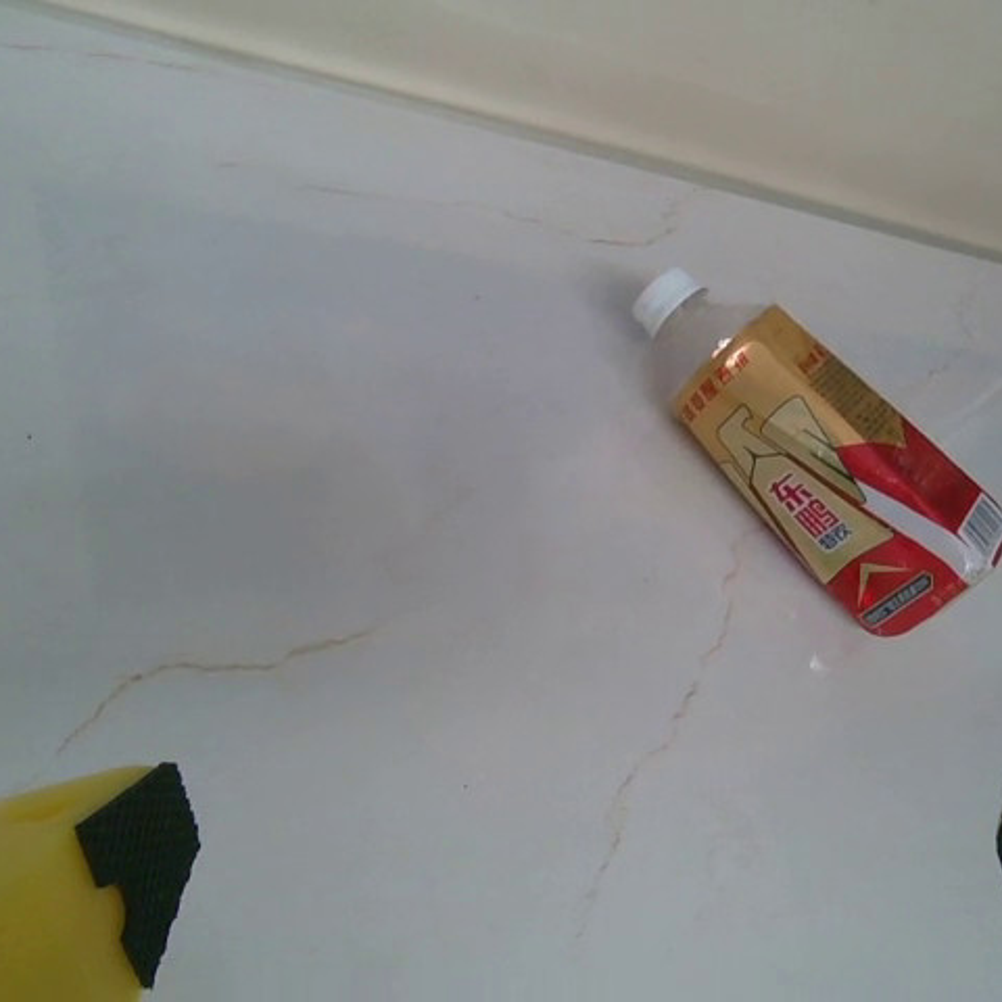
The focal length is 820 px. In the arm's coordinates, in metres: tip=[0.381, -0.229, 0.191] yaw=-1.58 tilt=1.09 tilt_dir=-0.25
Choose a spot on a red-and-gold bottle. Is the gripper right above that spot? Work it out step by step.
Red-and-gold bottle: at (827, 470)
Spot straight below the gripper: (330, 947)
Gap right in the picture ~ 0.156 m
Gap up in the picture ~ 0.167 m
Picture right, in the arm's axes = (cos(yaw), sin(yaw)) = (cos(-1.58), sin(-1.58)) = (-0.009, -1.000)
Picture up, in the arm's axes = (-sin(yaw), cos(yaw)) = (1.000, -0.009)
Move = gap right * picture right + gap up * picture up = 0.156 * (-0.009, -1.000) + 0.167 * (1.000, -0.009) = (0.166, -0.158) m
Target = tip + move = (0.381, -0.229) + (0.166, -0.158) = (0.547, -0.387) m
Length of the move = sqrt(0.166**2 + (-0.158)**2) = 0.229 m
Lined up (within 0.02 m)? 0.229 >= 0.02, so no
